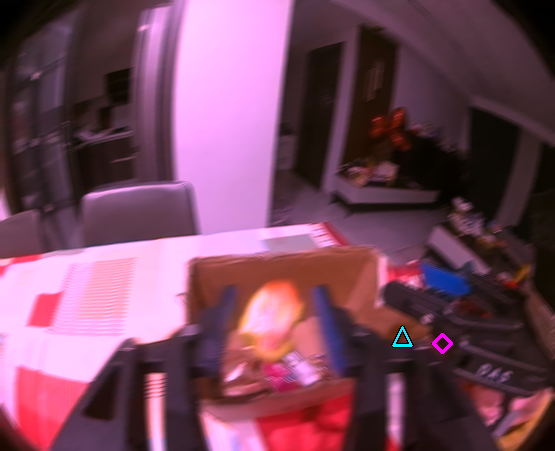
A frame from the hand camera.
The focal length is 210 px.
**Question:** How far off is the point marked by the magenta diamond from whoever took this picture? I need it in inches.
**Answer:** 3 inches

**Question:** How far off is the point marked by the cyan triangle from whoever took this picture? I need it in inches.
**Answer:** 8 inches

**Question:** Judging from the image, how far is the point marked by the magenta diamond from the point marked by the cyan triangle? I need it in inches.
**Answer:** 7 inches

